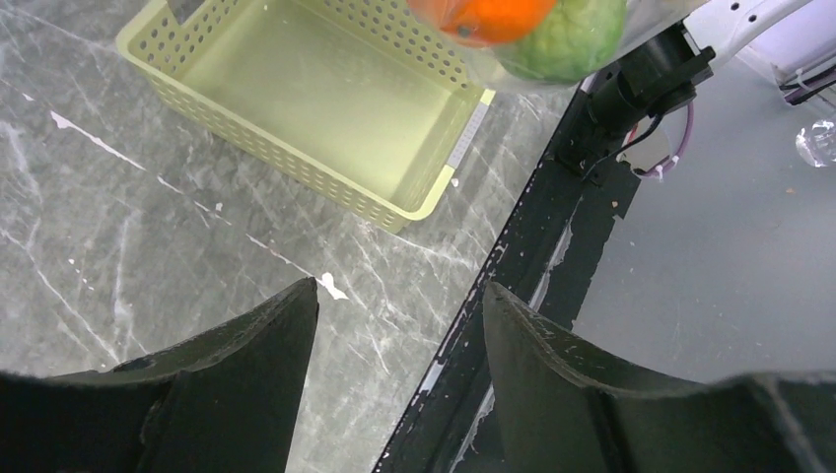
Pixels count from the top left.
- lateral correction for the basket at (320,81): Left
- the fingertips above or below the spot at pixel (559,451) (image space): Above
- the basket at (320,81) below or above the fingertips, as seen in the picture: Above
